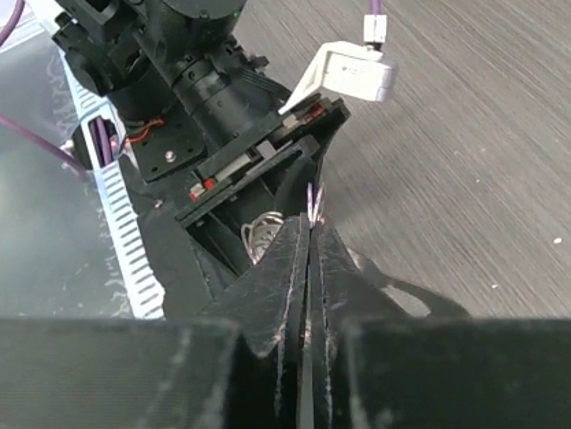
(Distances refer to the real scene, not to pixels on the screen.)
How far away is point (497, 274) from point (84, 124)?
47.0 centimetres

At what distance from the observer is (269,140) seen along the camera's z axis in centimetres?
33.7

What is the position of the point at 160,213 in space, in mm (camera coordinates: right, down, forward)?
(-118, -2, 522)

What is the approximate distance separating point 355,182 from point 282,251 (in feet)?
1.204

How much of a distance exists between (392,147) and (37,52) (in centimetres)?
50.8

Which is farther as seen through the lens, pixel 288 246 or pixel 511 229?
pixel 511 229

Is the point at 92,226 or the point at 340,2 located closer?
the point at 92,226

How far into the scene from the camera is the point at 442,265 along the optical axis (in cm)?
41.9

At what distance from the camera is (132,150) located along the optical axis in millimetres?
566

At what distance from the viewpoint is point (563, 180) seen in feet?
1.390

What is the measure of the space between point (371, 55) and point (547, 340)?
303 mm

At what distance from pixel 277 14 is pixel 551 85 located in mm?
323

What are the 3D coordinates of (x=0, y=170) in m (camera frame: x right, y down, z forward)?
(-0.319, -0.050, 0.616)

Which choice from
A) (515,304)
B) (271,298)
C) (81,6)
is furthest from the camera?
(515,304)

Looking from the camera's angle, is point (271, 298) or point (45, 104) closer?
point (271, 298)

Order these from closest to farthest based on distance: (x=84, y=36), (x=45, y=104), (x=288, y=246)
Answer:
(x=288, y=246) < (x=84, y=36) < (x=45, y=104)

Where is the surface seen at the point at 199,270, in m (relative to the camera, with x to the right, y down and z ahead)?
(-0.074, 0.048, 0.479)

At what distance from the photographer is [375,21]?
341 millimetres

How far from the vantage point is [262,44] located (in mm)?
608

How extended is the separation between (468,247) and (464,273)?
0.022 metres

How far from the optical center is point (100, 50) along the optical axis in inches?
18.51

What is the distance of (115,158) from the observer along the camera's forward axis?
1.889 ft

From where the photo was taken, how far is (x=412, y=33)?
55.1 cm
